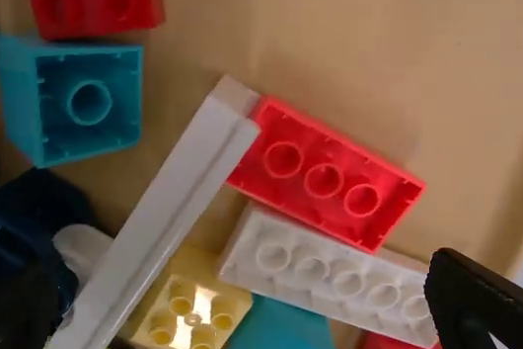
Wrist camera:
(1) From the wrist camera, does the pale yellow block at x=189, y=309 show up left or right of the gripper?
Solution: Hmm, left.
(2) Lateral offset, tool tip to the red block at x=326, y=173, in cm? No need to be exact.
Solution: 3 cm right, more or less.
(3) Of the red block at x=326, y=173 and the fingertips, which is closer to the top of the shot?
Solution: The red block at x=326, y=173 is closer to the top edge than the fingertips.
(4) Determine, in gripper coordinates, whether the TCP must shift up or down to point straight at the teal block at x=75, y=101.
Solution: Move up.
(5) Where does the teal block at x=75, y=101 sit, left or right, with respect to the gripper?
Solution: Confirmed: left.
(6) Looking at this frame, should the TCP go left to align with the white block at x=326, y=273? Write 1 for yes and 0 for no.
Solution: 0
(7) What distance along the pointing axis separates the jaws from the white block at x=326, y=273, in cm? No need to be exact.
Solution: About 3 cm.
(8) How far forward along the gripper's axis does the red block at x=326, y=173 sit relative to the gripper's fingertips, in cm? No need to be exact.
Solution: Roughly 4 cm ahead of the tips.
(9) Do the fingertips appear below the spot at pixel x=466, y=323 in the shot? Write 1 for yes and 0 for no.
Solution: 0.
